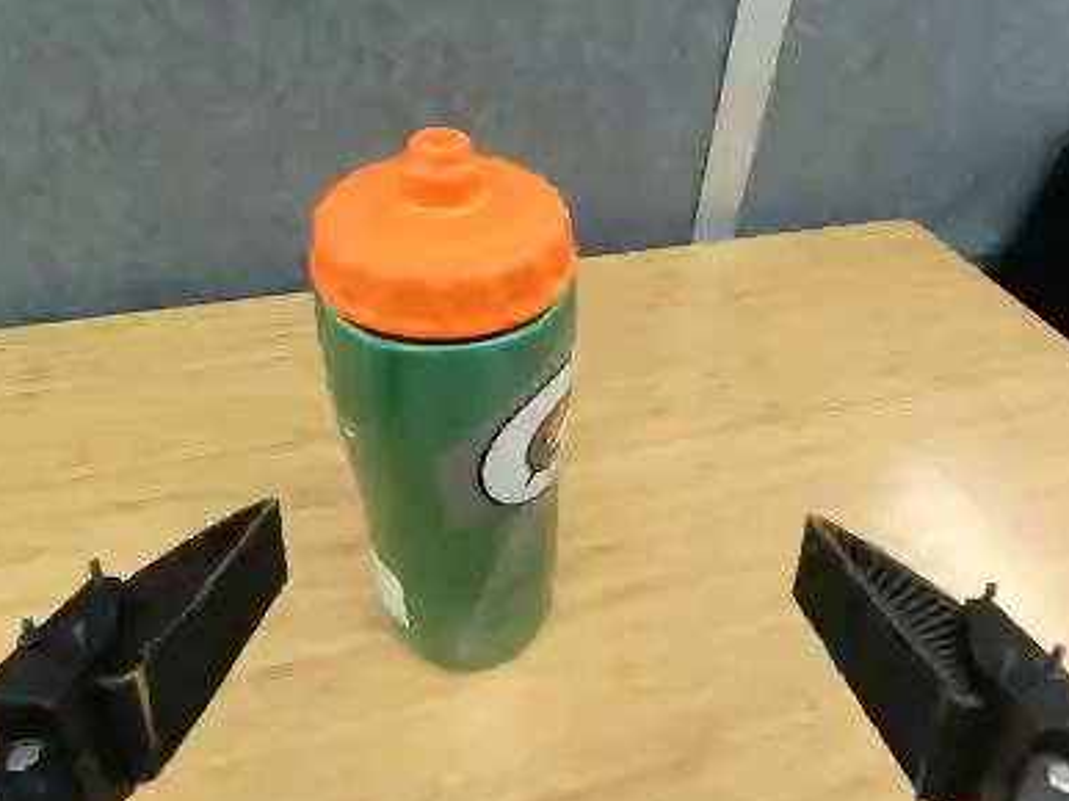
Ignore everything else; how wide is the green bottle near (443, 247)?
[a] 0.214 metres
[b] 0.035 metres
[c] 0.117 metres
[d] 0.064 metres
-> [d] 0.064 metres
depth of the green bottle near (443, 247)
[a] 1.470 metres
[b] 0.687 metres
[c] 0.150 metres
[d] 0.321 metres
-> [c] 0.150 metres
